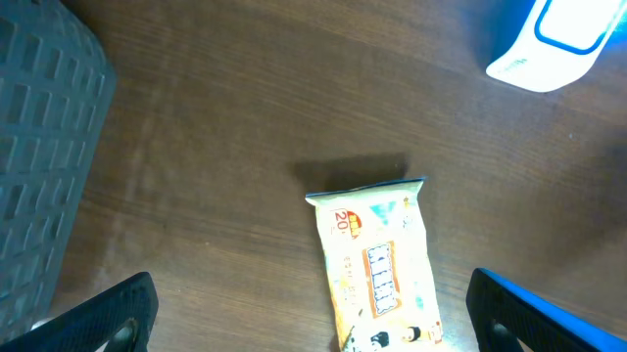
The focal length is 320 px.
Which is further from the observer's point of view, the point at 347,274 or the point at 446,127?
the point at 446,127

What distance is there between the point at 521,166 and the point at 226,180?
1.207ft

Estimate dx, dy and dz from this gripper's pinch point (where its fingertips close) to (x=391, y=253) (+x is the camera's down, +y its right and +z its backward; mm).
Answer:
(52, 87, -260)

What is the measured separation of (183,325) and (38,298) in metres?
0.145

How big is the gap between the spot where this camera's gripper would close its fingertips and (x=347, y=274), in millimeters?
268

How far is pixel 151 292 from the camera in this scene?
0.302ft

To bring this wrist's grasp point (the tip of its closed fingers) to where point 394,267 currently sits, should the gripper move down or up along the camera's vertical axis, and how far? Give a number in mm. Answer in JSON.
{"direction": "down", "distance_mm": 68}

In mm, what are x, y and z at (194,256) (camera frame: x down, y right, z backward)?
(93, -140, -370)

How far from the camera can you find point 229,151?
370 mm

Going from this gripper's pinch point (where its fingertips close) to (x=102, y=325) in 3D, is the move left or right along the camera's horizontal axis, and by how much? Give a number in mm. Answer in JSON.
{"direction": "left", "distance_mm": 47}

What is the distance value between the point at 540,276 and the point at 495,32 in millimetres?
318

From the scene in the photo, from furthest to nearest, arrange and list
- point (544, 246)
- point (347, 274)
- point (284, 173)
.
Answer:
point (544, 246) > point (284, 173) > point (347, 274)

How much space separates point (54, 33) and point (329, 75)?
256mm

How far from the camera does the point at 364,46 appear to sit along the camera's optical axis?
1.248ft

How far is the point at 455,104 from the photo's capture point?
392 mm

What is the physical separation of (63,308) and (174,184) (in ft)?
0.624

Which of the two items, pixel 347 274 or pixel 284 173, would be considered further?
pixel 284 173

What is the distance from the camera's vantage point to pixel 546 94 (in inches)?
15.85

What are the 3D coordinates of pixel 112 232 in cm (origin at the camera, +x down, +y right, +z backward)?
(6.3, -23.1, -36.1)

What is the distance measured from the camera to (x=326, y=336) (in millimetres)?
387

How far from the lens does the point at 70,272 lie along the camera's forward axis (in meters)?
0.359

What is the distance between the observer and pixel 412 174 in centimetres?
39.0

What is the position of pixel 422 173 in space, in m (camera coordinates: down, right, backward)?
(-0.004, 0.133, -0.391)

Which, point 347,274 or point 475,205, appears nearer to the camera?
point 347,274

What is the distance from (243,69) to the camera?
369mm

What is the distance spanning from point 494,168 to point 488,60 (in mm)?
136

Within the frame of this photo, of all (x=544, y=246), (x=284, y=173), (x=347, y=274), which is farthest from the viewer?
(x=544, y=246)
